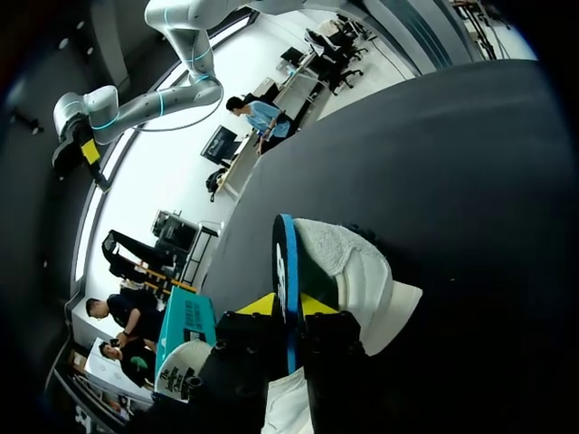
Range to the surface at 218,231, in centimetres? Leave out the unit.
275.0

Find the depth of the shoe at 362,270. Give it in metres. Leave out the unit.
0.106

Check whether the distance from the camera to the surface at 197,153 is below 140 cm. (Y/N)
N

